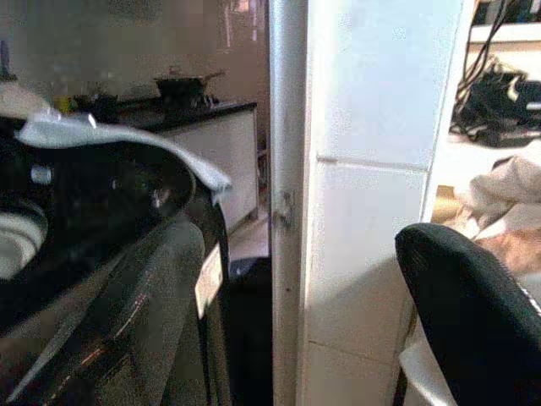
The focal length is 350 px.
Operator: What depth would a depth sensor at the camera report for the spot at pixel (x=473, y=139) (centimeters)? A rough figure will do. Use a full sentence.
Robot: The distance from the camera to the spot at pixel (x=473, y=139) is 68 cm.
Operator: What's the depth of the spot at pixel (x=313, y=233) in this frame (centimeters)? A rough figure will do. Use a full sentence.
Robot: The scene depth at the spot at pixel (x=313, y=233) is 43 cm.
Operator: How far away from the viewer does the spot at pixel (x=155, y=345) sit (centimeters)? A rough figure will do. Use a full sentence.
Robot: Judging by eye, the spot at pixel (x=155, y=345) is 7 cm from the camera.
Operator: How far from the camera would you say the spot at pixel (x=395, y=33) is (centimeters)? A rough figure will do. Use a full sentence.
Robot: Judging by eye, the spot at pixel (x=395, y=33) is 32 cm from the camera.
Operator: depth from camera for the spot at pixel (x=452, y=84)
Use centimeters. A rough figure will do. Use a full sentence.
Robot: The camera is separated from the spot at pixel (x=452, y=84) by 32 cm.
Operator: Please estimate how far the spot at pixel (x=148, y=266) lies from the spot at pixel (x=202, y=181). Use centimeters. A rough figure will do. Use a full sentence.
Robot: The spot at pixel (x=148, y=266) and the spot at pixel (x=202, y=181) are 28 cm apart.
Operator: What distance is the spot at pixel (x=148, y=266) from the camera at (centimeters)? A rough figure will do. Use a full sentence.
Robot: From the viewpoint of this photo, the spot at pixel (x=148, y=266) is 7 cm away.
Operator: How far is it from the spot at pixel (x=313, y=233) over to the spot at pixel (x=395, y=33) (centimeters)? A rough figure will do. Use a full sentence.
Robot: Measured point to point, the spot at pixel (x=313, y=233) and the spot at pixel (x=395, y=33) are 24 cm apart.
